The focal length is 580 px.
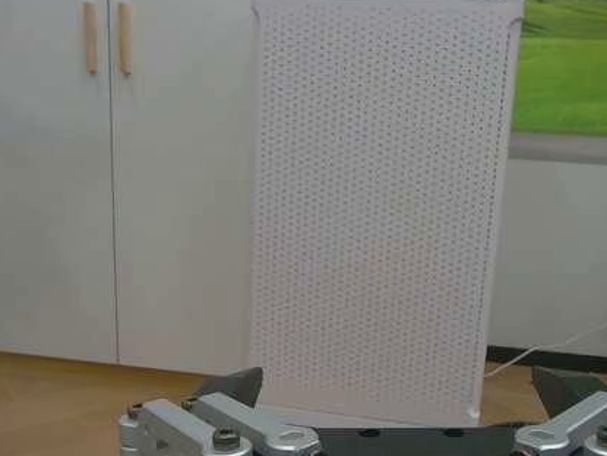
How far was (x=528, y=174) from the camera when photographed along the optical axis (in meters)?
1.760

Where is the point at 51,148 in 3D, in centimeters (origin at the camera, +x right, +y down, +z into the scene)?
(-64.2, -20.3, 156.8)

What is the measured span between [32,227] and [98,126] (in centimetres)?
34.0

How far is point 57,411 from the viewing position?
59.41 inches

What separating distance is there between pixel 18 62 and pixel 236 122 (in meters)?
0.586

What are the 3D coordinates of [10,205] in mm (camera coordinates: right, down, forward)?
(-772, -58, 1626)

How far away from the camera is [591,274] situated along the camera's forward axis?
1763mm

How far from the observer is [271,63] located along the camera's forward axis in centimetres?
122.3

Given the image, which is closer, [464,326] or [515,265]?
[464,326]

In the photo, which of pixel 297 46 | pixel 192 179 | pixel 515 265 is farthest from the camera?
pixel 515 265

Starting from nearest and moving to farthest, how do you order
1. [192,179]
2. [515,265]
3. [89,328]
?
[192,179] < [89,328] < [515,265]

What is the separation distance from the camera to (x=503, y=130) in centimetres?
112.7

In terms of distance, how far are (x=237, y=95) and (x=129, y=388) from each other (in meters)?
0.854

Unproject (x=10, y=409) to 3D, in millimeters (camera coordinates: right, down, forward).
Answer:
(-729, 459, 1515)

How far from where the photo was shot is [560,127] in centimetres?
171.4

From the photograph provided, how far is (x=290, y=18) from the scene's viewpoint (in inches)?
47.29

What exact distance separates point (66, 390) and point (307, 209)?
0.888m

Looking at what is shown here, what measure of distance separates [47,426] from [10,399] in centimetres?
18.7

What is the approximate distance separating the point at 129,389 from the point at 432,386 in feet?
2.828

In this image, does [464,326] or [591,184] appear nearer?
[464,326]

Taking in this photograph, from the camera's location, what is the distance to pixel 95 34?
4.874 ft

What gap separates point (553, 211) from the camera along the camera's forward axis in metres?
1.760

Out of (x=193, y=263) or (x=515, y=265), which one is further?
(x=515, y=265)
